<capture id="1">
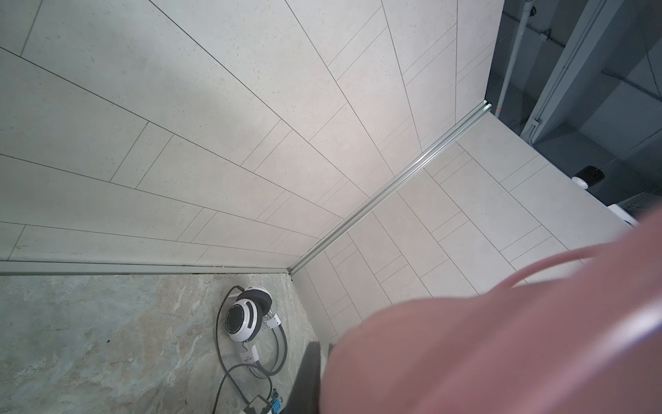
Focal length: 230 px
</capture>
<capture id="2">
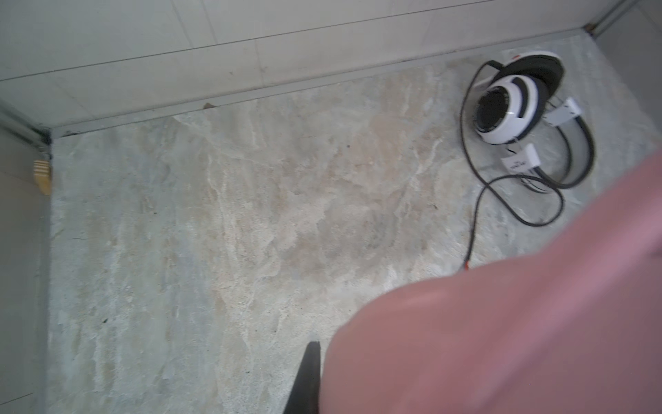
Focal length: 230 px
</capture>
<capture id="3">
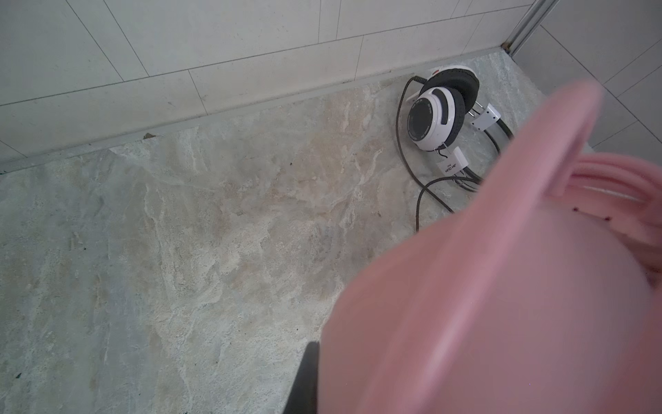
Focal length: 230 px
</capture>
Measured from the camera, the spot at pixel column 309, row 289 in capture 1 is 1.019 m away.
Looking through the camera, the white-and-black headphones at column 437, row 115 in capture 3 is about 0.379 m away.
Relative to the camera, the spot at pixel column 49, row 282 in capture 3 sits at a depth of 0.320 m.
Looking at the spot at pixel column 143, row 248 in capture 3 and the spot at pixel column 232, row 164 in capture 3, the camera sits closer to the spot at pixel column 143, row 248 in capture 3.
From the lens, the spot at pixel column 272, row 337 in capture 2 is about 0.325 m away.
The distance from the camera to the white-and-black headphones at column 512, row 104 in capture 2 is 0.354 m.
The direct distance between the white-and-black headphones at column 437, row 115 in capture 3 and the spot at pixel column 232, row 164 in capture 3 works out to 0.355 m.
